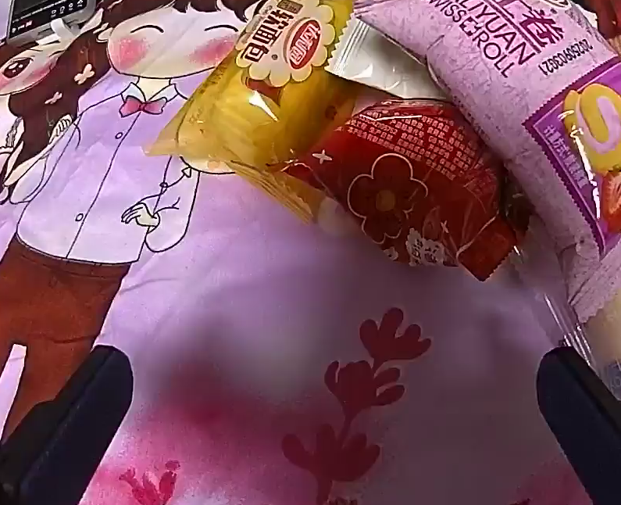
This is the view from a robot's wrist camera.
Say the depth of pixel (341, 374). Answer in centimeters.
Pixel (341, 374) sits about 15.5 centimeters away.
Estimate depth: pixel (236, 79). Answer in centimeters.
15.4 centimeters, roughly.
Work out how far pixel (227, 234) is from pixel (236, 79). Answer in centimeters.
It's about 5.9 centimeters.
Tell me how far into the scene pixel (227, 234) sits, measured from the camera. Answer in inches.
Looks like 7.2 inches.
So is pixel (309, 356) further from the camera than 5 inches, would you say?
yep
